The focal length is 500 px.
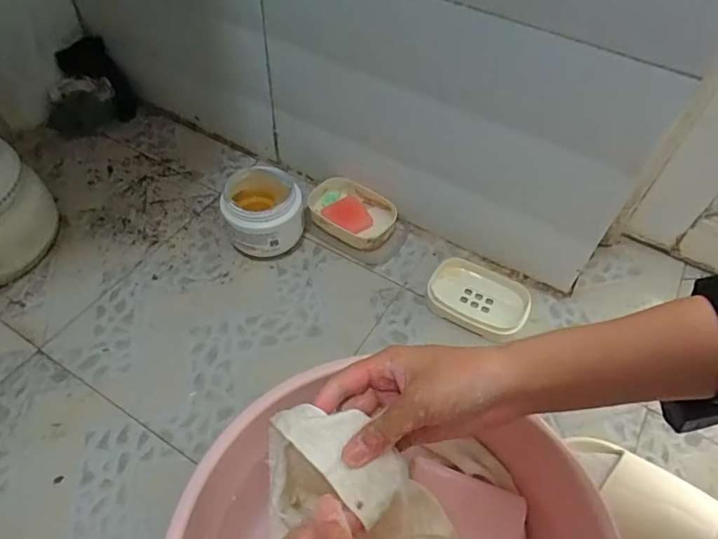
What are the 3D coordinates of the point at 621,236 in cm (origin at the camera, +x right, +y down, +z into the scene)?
(36.4, -4.5, 69.3)

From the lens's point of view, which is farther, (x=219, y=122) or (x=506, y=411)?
(x=219, y=122)

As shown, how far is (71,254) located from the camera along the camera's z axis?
65.6cm

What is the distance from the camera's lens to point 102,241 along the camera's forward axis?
2.207ft

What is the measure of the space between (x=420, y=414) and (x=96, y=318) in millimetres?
457

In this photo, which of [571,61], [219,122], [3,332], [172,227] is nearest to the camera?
[571,61]

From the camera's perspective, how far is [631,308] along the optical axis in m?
0.630

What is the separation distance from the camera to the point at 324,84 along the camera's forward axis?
617 millimetres

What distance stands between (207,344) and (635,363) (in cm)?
44.1

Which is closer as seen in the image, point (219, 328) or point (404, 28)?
point (404, 28)

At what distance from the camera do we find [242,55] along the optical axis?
660 millimetres

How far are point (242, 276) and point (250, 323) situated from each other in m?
0.072

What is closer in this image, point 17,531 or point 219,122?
point 17,531

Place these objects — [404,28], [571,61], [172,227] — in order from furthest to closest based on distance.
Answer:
[172,227], [404,28], [571,61]

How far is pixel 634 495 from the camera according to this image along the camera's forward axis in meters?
0.416

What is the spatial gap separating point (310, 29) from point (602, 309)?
1.588ft

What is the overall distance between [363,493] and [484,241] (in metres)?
0.427

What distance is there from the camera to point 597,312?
2.026ft

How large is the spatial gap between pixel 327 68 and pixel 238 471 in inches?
17.66

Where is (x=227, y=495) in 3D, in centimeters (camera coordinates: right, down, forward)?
(-10.5, 18.0, 39.9)

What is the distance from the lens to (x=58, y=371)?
0.550 m

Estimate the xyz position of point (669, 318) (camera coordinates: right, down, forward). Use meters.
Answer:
(0.189, 0.030, 0.304)

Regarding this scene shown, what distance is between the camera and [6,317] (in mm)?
588
